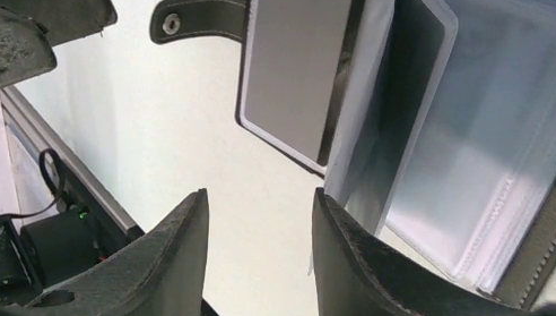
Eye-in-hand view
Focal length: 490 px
In this image, which is closer: pixel column 505, row 214 or the silvery-grey credit card at column 301, row 45? -> Pixel column 505, row 214.
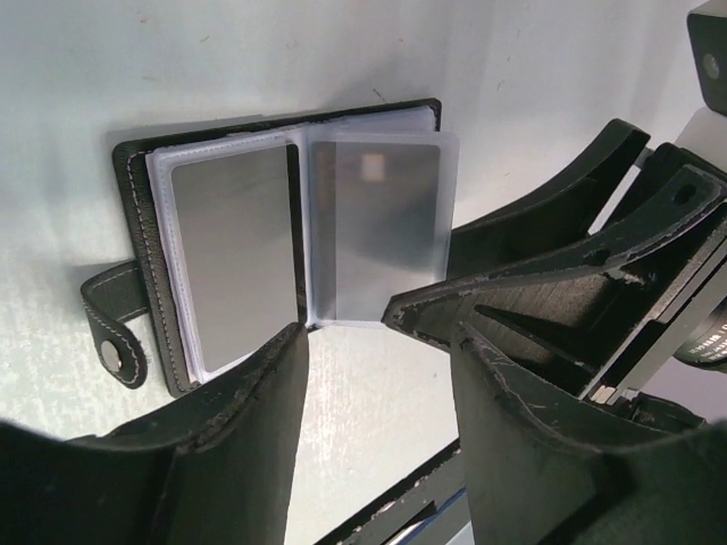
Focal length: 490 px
In this image, which is closer: pixel column 28, row 137 or the silvery-grey credit card at column 236, row 256? -> Pixel column 28, row 137.
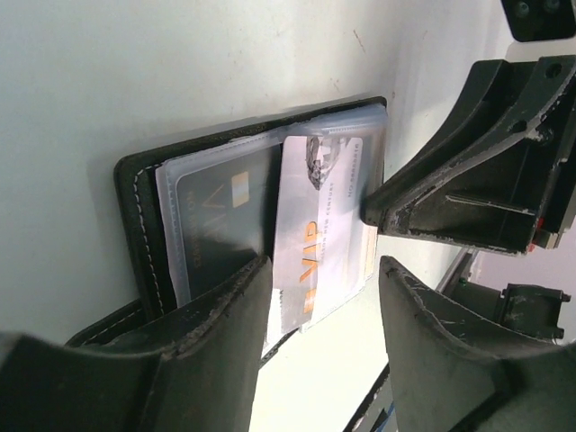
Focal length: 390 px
In this image, which is closer: pixel column 328, row 322 or the dark card at column 220, row 216? -> The dark card at column 220, row 216.
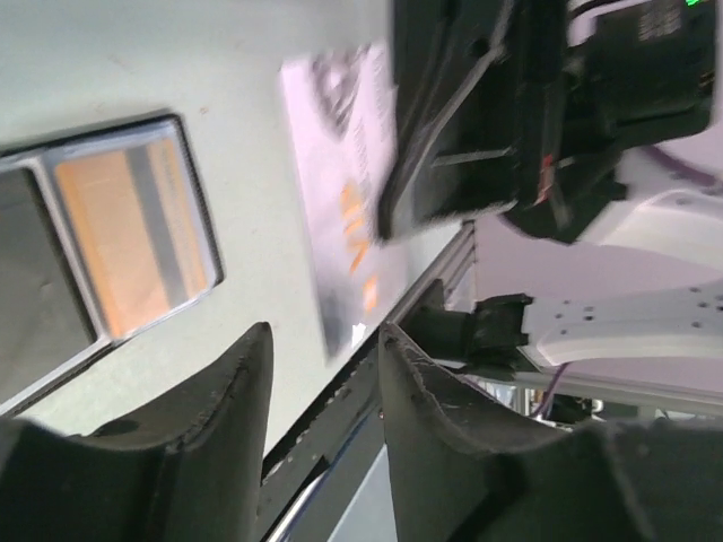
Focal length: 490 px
In this image, which is closer: pixel column 519, row 330 or the tan-orange card at column 136, row 242? -> The tan-orange card at column 136, row 242.
